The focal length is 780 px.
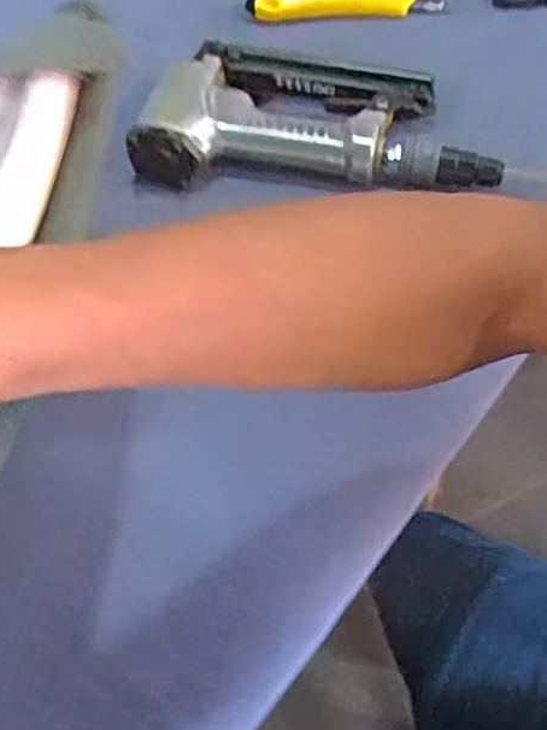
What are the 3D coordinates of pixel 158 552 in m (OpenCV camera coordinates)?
(-0.063, 0.102, 0.424)

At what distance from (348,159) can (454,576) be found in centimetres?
38.5

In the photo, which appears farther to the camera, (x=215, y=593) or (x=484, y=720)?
(x=484, y=720)

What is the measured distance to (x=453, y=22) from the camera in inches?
24.64

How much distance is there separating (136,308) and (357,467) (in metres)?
0.225

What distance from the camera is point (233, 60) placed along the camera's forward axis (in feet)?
1.974

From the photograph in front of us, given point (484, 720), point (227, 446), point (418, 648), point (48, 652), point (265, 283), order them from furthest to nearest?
point (418, 648) → point (484, 720) → point (227, 446) → point (48, 652) → point (265, 283)

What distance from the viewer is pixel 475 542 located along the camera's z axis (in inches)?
28.20

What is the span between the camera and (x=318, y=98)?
59.2cm

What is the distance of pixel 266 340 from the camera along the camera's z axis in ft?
0.922

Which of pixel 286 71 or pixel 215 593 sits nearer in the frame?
pixel 215 593

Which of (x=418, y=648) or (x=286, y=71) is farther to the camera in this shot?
(x=418, y=648)

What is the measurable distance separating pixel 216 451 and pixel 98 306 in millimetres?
203

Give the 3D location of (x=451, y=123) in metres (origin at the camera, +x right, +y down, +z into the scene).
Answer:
(0.133, -0.179, 0.593)

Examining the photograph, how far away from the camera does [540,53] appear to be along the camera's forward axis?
1.987 feet

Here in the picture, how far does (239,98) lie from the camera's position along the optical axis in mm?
580

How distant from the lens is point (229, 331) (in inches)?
10.76

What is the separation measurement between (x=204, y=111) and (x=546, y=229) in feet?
1.074

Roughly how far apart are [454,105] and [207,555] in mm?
380

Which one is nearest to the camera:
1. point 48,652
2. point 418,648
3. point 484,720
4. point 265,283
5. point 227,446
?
point 265,283

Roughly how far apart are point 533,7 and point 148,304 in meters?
0.513

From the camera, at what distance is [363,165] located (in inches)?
21.48

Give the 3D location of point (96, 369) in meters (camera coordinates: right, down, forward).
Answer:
(-0.056, 0.002, 0.254)
